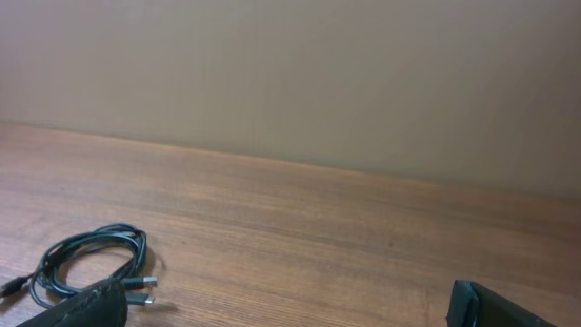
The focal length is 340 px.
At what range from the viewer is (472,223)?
48.4cm

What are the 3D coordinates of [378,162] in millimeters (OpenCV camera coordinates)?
(163, -2, 631)

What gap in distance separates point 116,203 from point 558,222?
0.65 metres

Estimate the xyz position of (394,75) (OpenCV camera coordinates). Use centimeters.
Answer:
(17.0, -14.5, 56.2)

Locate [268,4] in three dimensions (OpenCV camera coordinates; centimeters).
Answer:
(-3.5, -25.7, 55.7)

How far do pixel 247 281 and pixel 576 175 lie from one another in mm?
571

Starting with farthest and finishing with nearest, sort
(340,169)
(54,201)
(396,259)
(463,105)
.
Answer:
(340,169)
(463,105)
(54,201)
(396,259)

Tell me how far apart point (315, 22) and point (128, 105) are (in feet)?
1.34

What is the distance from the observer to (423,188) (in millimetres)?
575

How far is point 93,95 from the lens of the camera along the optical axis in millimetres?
701

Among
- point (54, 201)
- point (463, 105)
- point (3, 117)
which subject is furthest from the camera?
point (3, 117)

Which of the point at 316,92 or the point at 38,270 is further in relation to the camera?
the point at 316,92

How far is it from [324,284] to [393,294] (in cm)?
7.1

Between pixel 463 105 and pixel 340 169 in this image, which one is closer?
pixel 463 105

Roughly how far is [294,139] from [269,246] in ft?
0.92

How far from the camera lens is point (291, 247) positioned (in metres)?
0.41

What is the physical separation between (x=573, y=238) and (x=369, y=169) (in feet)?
1.03

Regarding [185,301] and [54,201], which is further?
[54,201]

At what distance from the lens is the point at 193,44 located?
0.61m

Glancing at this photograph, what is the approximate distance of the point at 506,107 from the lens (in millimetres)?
544

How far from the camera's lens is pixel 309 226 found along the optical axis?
17.91 inches

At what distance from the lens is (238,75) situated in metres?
0.62

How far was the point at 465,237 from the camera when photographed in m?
0.45
